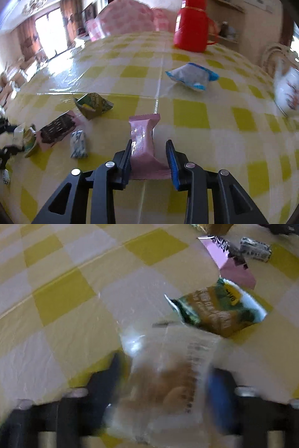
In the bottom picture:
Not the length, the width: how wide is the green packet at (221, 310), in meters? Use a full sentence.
The real-world width of the green packet at (221, 310) is close to 0.040 meters.
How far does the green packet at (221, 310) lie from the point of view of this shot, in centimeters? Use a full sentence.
From where the picture was taken, the green packet at (221, 310) is about 12.8 centimeters away.
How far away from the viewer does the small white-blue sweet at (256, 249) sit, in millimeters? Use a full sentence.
The small white-blue sweet at (256, 249) has a depth from the camera of 189 millimeters.
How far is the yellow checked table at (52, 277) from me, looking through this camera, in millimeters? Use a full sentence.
The camera is separated from the yellow checked table at (52, 277) by 181 millimeters.
